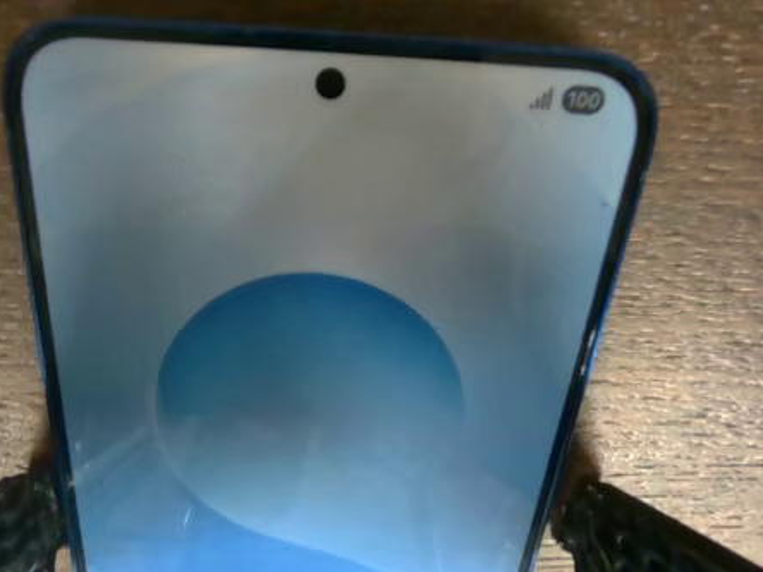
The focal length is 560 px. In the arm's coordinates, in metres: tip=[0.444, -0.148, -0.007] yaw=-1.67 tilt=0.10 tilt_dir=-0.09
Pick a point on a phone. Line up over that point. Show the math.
Phone: at (329, 205)
Where the gripper would land: (318, 507)
Gap right in the image ≈ 0.001 m
Gap up in the image ≈ 0.053 m
Image right, in the arm's axes = (cos(yaw), sin(yaw)) = (cos(-1.67), sin(-1.67)) = (-0.099, -0.995)
Image up, in the arm's axes = (-sin(yaw), cos(yaw)) = (0.995, -0.099)
Move = gap right * image right + gap up * image up = 0.001 * (-0.099, -0.995) + 0.053 * (0.995, -0.099) = (0.053, -0.006) m
Goal = tip + move = (0.444, -0.148) + (0.053, -0.006) = (0.497, -0.154) m
Distance to move = sqrt(0.053^2 + (-0.006)^2) = 0.053 m
Already lined up (within 0.02 m)? 0.053 >= 0.02, so no
